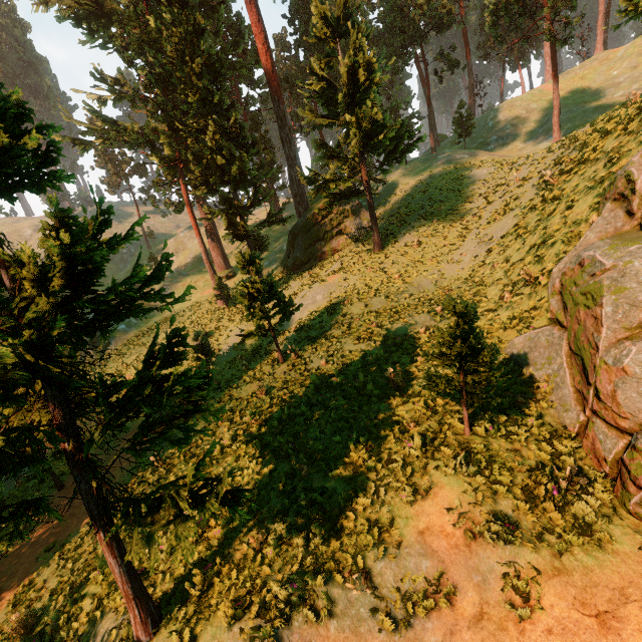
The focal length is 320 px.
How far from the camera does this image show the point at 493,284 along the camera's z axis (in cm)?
1530

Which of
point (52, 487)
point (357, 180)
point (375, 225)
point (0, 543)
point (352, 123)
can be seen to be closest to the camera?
point (0, 543)

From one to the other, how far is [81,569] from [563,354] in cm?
1629

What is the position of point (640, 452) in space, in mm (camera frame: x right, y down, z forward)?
(5898, 2435, 5926)

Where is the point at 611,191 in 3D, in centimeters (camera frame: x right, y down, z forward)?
(850, -380, 940)

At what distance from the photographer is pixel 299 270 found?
111 ft

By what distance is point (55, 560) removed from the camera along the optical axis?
11.9 m

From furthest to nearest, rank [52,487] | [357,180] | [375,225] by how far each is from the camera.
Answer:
[375,225] → [357,180] → [52,487]

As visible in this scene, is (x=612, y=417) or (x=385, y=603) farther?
(x=612, y=417)

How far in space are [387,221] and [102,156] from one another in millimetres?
57429

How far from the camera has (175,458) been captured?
14.5m

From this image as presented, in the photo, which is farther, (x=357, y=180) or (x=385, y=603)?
(x=357, y=180)

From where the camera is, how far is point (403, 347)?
13203mm

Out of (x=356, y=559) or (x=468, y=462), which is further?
(x=468, y=462)

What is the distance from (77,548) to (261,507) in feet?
28.3

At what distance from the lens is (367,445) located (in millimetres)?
9094

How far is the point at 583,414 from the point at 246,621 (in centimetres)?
876

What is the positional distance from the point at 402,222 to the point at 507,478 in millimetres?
24707

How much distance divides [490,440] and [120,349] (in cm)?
3331

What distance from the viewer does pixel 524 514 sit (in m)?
6.62

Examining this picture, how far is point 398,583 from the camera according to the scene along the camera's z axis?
6.35 meters

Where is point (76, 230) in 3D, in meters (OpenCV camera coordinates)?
(-3.83, -1.42, 5.03)

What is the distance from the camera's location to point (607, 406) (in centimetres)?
689
